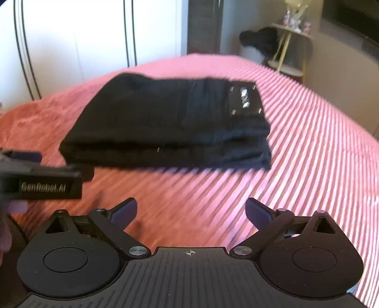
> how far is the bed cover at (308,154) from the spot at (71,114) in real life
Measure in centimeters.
52.8
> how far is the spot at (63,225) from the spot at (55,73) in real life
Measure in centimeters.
139.7
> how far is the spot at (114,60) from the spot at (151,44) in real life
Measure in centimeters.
33.7
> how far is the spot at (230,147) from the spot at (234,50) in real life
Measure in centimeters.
255.2
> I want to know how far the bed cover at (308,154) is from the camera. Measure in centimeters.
28.6
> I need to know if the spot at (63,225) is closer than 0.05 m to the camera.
nope
